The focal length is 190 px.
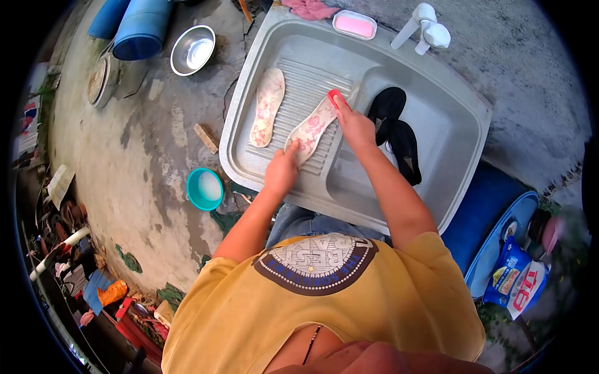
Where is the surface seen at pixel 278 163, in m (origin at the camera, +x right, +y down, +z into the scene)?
(-0.058, -0.049, 0.460)

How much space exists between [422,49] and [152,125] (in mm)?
1894

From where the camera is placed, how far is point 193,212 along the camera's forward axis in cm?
147.1

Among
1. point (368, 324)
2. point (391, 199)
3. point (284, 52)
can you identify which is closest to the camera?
point (368, 324)

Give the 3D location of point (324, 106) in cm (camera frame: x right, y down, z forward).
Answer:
(6.2, -21.3, 50.1)

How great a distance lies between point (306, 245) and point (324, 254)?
0.031 m

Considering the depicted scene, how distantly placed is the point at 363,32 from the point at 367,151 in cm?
31.6

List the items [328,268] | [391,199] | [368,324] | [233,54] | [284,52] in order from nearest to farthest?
1. [368,324]
2. [328,268]
3. [391,199]
4. [284,52]
5. [233,54]

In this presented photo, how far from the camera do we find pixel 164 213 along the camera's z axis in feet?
4.879

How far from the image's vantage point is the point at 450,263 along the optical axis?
7.94 inches

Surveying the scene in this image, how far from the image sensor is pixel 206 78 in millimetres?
1237

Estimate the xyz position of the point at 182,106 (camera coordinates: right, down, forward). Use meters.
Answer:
(-0.984, -0.628, 1.265)

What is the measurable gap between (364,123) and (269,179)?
10.57 inches

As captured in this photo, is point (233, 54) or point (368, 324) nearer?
point (368, 324)

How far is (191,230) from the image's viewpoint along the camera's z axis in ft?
4.963

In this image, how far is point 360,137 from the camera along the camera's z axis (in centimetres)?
44.0

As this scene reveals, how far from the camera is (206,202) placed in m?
1.389

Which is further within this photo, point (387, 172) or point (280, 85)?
point (280, 85)

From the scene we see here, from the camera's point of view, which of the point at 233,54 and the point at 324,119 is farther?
the point at 233,54

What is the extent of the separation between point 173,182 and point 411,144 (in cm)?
174.0

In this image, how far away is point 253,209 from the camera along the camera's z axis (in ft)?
1.327

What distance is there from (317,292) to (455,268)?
20.9 cm

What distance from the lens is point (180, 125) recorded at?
130.7 centimetres
